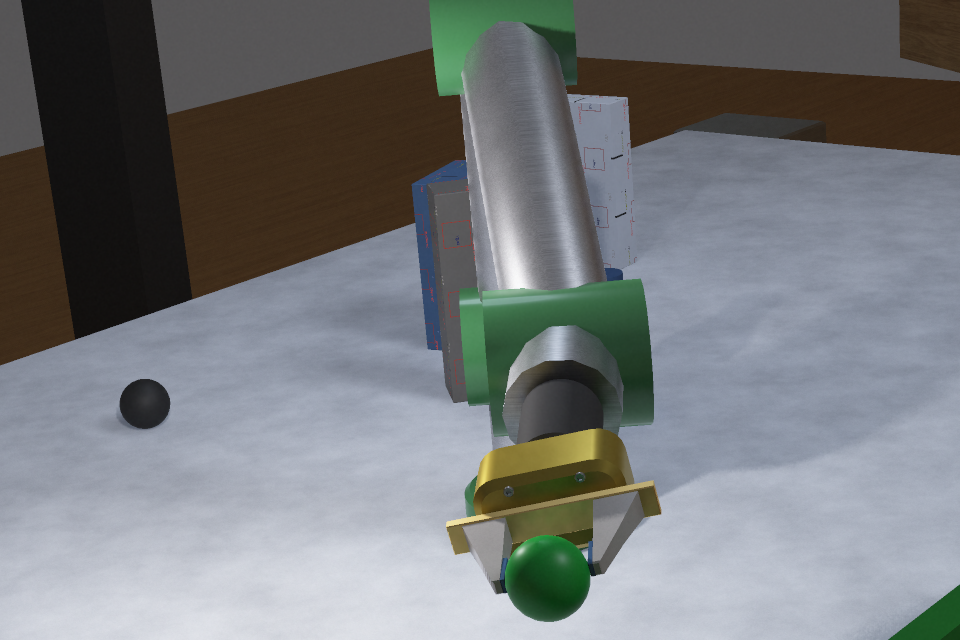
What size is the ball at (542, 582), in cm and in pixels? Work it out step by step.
True span ≈ 3.7 cm
Opposite edges: (517, 608), (577, 548)
Apparent span = sqrt((577 - 517)^2 + (608 - 548)^2) = 85 px
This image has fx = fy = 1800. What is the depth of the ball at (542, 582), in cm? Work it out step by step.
Distance from the camera = focal length * true span / apparent span = 1800 * 3.7 / 85 = 78.4 cm
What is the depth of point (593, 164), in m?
1.86
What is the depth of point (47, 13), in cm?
285.3
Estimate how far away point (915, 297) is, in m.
1.71
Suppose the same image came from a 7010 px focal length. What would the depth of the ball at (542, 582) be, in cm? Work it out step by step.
Distance from the camera = focal length * true span / apparent span = 7010 * 3.7 / 85 = 305.1 cm
